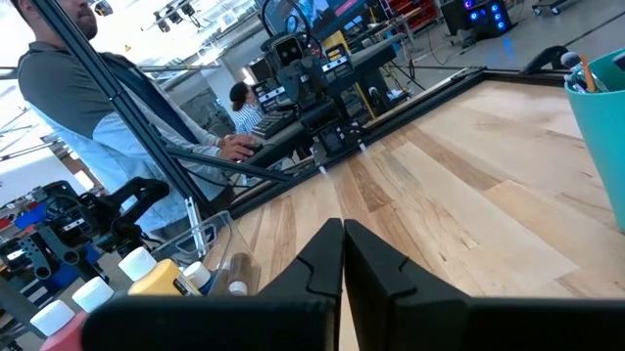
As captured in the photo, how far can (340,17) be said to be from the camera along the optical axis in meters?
1.033

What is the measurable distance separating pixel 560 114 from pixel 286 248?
0.447 m

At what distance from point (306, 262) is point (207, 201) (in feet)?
2.530

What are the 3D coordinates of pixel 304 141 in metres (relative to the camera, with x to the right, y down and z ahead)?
(-0.028, -0.115, 1.076)

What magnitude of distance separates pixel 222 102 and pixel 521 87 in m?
4.814

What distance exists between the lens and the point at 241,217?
0.783 m

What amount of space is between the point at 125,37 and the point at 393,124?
485.4 cm

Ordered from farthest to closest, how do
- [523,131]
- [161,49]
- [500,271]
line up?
[161,49]
[523,131]
[500,271]

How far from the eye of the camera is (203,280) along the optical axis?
14.92 inches

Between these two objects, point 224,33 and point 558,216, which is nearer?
point 558,216

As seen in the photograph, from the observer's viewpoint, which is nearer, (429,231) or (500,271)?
(500,271)

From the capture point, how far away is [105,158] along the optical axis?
83.7 centimetres

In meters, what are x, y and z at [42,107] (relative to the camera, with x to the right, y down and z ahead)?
(-0.664, -0.169, 0.776)

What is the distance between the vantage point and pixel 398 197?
477mm

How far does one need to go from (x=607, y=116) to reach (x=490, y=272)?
0.502 feet

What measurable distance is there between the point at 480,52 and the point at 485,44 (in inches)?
12.97

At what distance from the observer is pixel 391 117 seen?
2.577 ft

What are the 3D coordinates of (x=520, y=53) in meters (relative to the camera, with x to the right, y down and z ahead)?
(2.206, -1.297, 3.344)

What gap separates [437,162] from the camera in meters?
0.504

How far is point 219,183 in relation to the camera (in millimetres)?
882

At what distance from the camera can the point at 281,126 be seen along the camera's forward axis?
3.869 feet

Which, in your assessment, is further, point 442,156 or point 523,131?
point 442,156

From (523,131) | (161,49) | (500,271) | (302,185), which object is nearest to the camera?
(500,271)
